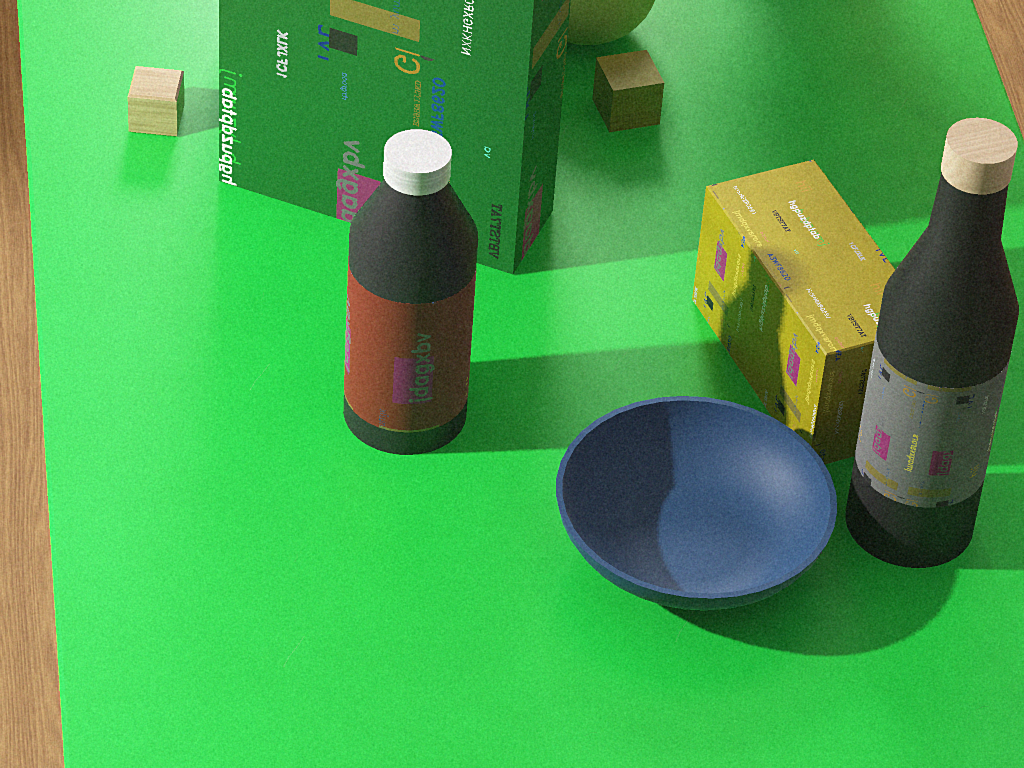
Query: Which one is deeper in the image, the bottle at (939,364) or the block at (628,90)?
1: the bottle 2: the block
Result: 2
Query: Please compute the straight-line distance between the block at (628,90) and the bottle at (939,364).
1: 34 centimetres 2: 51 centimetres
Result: 1
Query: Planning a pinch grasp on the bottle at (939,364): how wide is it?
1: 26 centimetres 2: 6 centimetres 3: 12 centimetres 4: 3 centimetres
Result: 2
